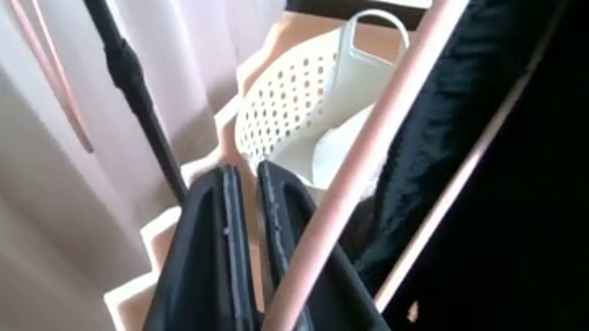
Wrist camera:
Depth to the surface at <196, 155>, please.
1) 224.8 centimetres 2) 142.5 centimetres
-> 2
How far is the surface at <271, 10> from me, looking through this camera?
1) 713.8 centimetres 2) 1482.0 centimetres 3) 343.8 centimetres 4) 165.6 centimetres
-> 4
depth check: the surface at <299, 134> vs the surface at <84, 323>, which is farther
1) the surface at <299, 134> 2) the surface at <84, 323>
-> 1
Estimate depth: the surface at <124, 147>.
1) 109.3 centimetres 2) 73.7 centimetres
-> 1
